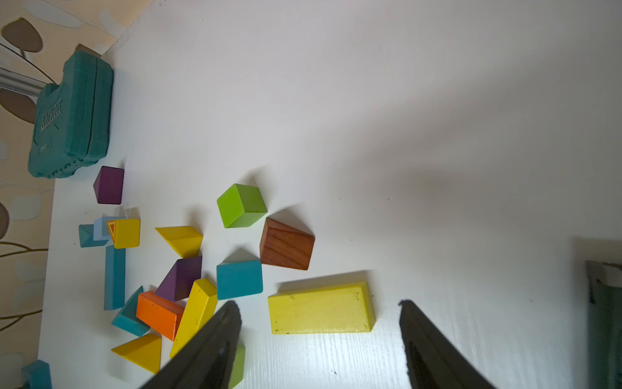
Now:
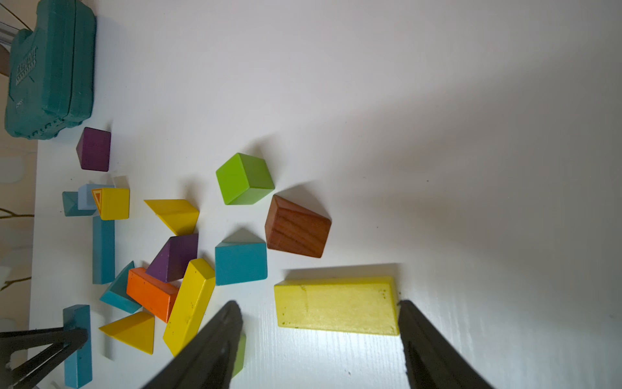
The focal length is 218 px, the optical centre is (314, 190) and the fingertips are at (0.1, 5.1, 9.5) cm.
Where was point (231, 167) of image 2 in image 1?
[229, 196]
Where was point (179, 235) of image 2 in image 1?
[185, 257]
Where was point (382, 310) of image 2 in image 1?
[356, 310]
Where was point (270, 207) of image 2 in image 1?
[263, 228]
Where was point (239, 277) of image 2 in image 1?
[238, 292]
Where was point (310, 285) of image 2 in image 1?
[298, 294]
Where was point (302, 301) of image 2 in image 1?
[291, 309]
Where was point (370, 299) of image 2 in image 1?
[346, 301]
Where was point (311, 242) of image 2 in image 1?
[298, 256]
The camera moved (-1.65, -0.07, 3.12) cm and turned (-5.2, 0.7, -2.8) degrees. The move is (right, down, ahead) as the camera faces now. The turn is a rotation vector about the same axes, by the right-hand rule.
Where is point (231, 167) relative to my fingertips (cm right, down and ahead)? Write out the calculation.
Same point in image 1: (229, 196)
Lens distortion: small
With the camera's turn undone = (229, 196) rotated by (5.2, -0.7, 2.8) degrees = (226, 172)
Shift in x = 226 - 231 = -5 px, too small to triangulate
Estimated depth ~ 17.3 cm
Right of the camera = (x - centre x) * depth / focal length = (231 - 314) * 17.3 / 218 = -6.6 cm
Down from the camera = (y - centre y) * depth / focal length = (167 - 190) * 17.3 / 218 = -1.8 cm
From the fingertips = (right, down, depth) - fingertips = (-6.6, -1.8, 17.3) - (0.1, 5.1, 9.5) = (-6.7, -6.9, 7.8) cm
Between the fingers? no
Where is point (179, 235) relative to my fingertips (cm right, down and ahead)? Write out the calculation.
Same point in image 1: (185, 257)
Lens distortion: small
With the camera's turn undone = (185, 257) rotated by (5.2, -0.7, 2.8) degrees = (182, 230)
Shift in y = 230 - 235 = -5 px, too small to triangulate
Estimated depth ~ 22.6 cm
Right of the camera ~ -14.1 cm
Down from the camera ~ 4.3 cm
From the fingertips = (right, down, depth) - fingertips = (-14.1, 4.3, 22.6) - (0.1, 5.1, 9.5) = (-14.2, -0.8, 13.1) cm
Between the fingers? no
